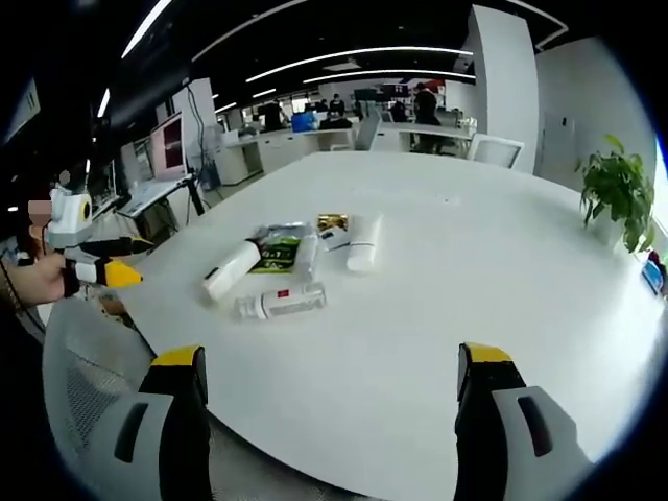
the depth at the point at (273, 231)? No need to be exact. Approximately 19 in.
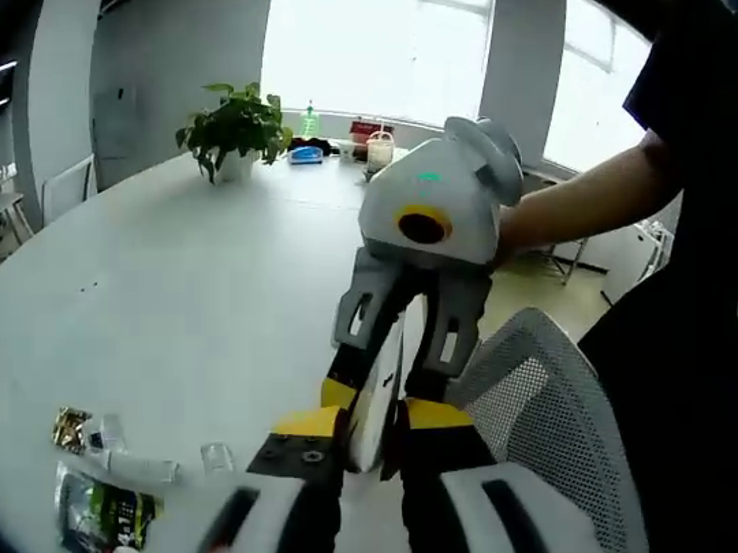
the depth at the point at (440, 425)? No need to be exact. Approximately 4 in.
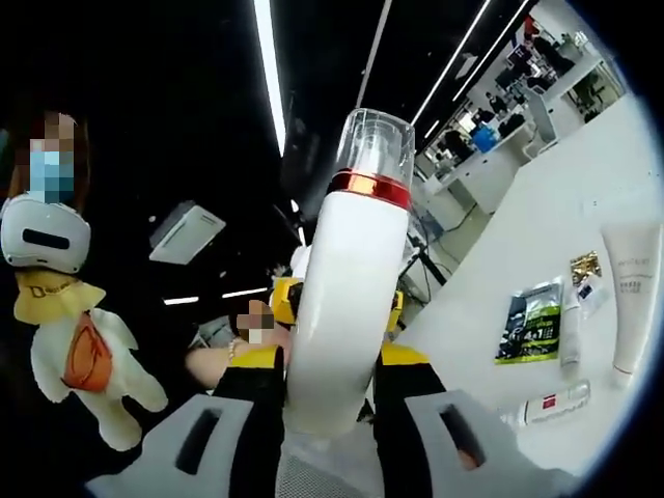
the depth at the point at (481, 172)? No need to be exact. Approximately 83 in.
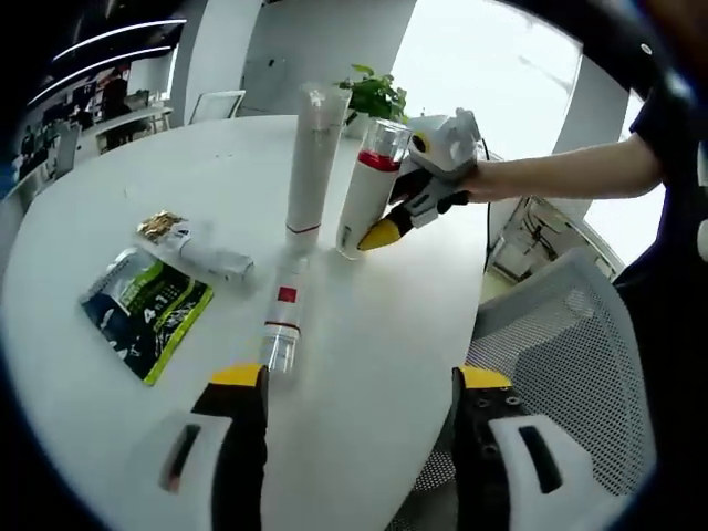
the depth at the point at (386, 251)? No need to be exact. Approximately 13 in.
